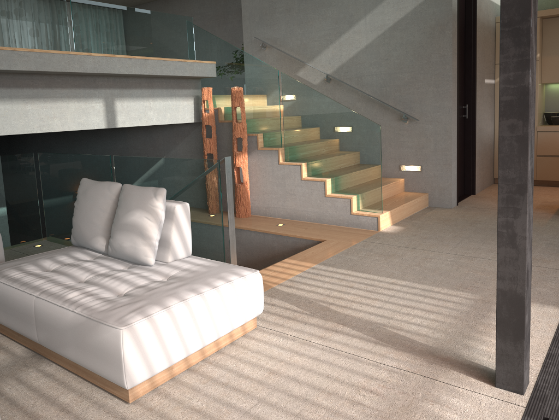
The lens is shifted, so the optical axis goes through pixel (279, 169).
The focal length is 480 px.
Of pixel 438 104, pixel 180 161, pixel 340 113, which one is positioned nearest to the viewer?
pixel 180 161

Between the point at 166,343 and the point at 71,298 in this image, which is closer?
the point at 166,343

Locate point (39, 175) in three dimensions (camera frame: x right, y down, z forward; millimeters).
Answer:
(-4696, 125, 9443)

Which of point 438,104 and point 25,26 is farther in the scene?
point 438,104

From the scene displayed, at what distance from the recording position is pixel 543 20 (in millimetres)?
7152

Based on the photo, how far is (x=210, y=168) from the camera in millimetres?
3637

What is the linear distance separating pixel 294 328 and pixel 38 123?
3362 mm

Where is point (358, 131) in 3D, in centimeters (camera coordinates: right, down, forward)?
(86, -41, 521)

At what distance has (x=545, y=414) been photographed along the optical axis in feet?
6.70

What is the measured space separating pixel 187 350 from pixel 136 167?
213 cm

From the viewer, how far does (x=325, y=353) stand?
2.64m

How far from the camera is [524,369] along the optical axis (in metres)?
2.18

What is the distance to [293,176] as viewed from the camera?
571cm

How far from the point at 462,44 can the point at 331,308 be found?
4723 mm

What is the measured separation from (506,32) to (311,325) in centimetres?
196

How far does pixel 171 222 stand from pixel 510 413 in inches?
83.4

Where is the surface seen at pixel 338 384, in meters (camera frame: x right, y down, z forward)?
(0.28, 1.04, 2.34)

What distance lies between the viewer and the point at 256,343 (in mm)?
2789

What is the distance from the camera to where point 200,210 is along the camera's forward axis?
12.4ft

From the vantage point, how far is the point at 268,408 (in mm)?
2174

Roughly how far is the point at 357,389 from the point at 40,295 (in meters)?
1.73

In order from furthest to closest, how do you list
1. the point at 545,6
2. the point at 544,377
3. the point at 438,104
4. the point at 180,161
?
the point at 545,6 > the point at 438,104 > the point at 180,161 > the point at 544,377
